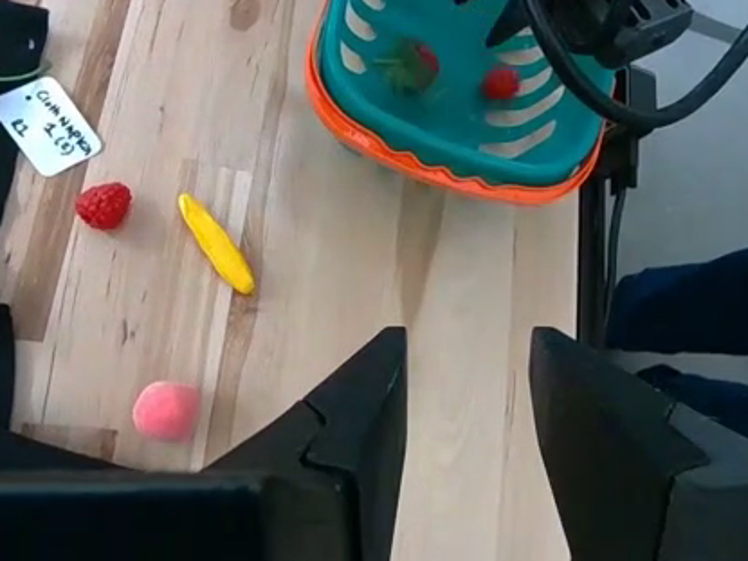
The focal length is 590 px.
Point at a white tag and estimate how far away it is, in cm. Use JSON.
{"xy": [51, 132], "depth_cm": 31.9}
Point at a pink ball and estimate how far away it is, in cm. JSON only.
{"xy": [166, 401], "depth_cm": 29.8}
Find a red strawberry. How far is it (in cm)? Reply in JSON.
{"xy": [103, 202], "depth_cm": 30.9}
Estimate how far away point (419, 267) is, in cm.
37.7
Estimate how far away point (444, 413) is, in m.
0.36
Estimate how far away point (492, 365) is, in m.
0.38
